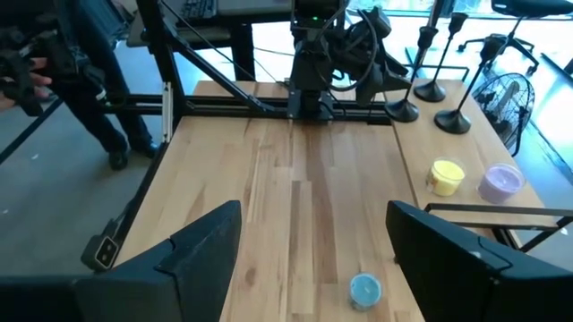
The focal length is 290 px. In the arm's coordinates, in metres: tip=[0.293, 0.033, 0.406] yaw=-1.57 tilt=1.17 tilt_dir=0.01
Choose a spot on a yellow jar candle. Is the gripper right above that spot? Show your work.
Yellow jar candle: pixel (446, 173)
Where the gripper would land: below the image
Gap right in the image ≈ 0.223 m
Gap up in the image ≈ 0.245 m
Image right, in the arm's axes = (cos(yaw), sin(yaw)) = (cos(-1.57), sin(-1.57)) = (0.001, -1.000)
Image up, in the arm's axes = (-sin(yaw), cos(yaw)) = (1.000, 0.001)
Move = gap right × image right + gap up × image up = 0.223 × (0.001, -1.000) + 0.245 × (1.000, 0.001) = (0.245, -0.223) m
Target = tip + move = (0.293, 0.033) + (0.245, -0.223) = (0.538, -0.190) m
Length of the move = √(0.245² + (-0.223)²) = 0.331 m
Lined up (within 0.02 m)? 0.331 ≥ 0.02, so no
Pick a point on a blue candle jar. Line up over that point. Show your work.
Blue candle jar: pixel (364, 284)
Where the gripper would land: below the image
Gap right in the image ≈ 0.102 m
Gap up in the image ≈ 0.135 m
Image right, in the arm's axes = (cos(yaw), sin(yaw)) = (cos(-1.57), sin(-1.57)) = (0.001, -1.000)
Image up, in the arm's axes = (-sin(yaw), cos(yaw)) = (1.000, 0.001)
Move = gap right × image right + gap up × image up = 0.102 × (0.001, -1.000) + 0.135 × (1.000, 0.001) = (0.135, -0.102) m
Target = tip + move = (0.293, 0.033) + (0.135, -0.102) = (0.428, -0.069) m
Length of the move = √(0.135² + (-0.102)²) = 0.169 m
Lined up to begin with (within 0.02 m)? 0.169 ≥ 0.02, so no
